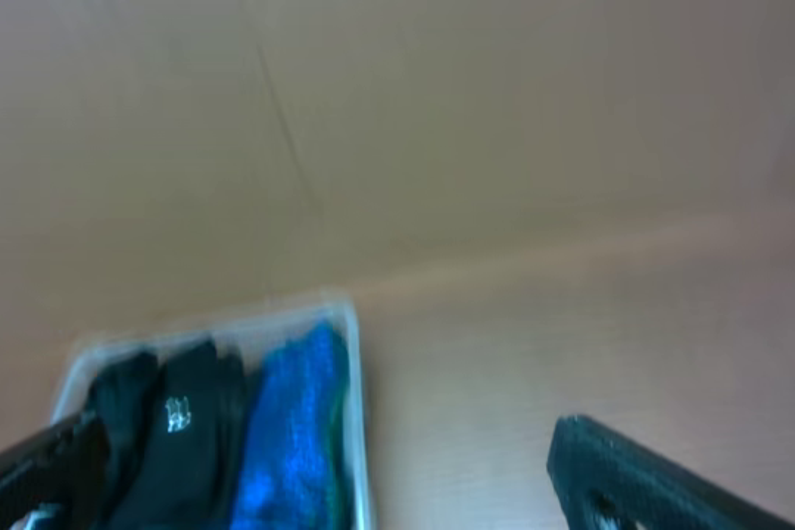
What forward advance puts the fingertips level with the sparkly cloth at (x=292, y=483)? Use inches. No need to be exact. approx. 10 in
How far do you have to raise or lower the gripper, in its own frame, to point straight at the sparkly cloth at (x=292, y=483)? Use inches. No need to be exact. down by 12 in
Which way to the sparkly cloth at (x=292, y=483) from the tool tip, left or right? left
